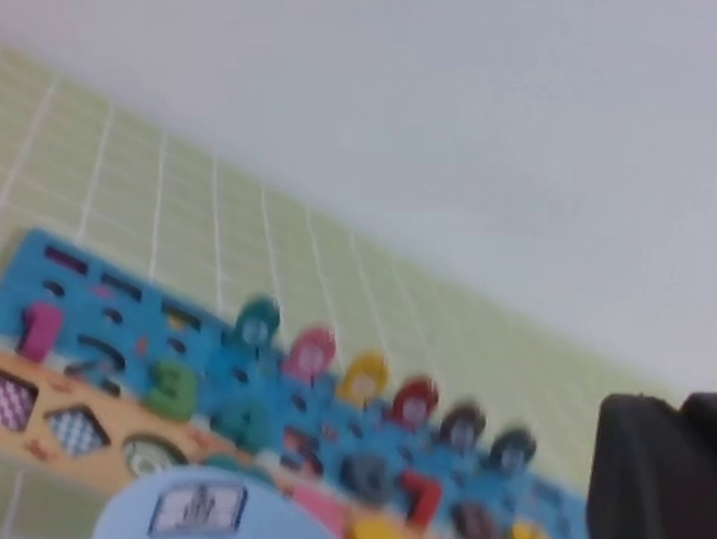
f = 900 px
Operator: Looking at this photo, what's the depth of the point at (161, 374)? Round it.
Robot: 44 centimetres
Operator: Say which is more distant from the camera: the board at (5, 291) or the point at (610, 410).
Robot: the board at (5, 291)
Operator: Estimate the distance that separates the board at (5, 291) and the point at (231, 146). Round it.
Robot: 32 centimetres
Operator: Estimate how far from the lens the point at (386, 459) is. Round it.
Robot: 51 centimetres
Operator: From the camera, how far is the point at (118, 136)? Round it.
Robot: 65 centimetres
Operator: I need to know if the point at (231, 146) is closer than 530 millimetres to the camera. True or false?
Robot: false
